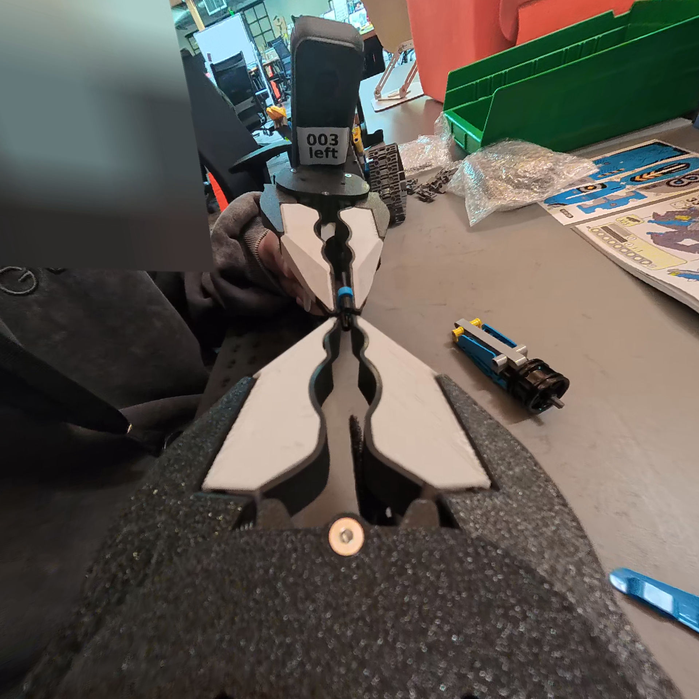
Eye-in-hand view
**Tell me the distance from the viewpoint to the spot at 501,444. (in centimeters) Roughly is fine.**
Somewhere near 7cm.

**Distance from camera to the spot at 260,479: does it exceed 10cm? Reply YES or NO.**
NO

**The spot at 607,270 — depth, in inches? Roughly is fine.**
About 10in from the camera.

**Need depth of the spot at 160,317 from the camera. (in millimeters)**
About 282mm.

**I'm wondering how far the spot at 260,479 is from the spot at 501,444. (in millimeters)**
Around 58mm, point to point.

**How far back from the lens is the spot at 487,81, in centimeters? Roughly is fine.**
About 49cm from the camera.

